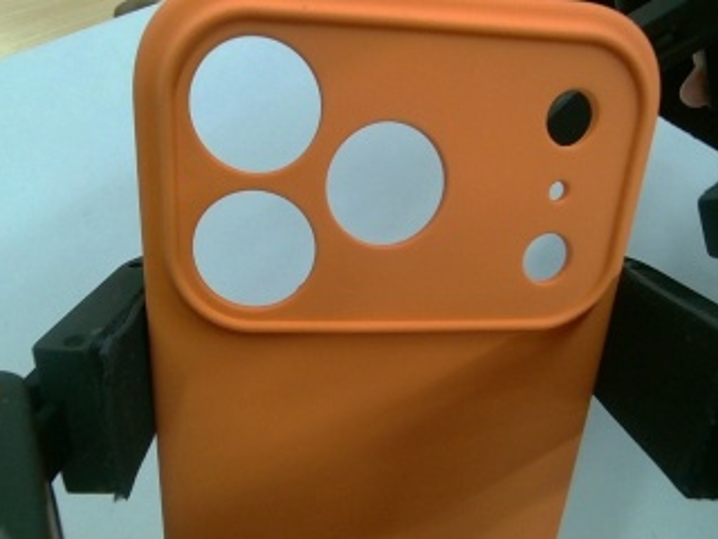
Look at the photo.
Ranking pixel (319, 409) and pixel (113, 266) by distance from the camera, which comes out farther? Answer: pixel (113, 266)
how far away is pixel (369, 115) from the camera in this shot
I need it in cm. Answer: 6.7
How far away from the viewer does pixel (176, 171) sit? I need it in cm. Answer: 6.5
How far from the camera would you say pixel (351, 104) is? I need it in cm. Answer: 6.6
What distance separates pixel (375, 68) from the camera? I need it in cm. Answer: 6.5
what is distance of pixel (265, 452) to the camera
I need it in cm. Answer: 8.2
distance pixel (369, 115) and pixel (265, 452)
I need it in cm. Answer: 5.7
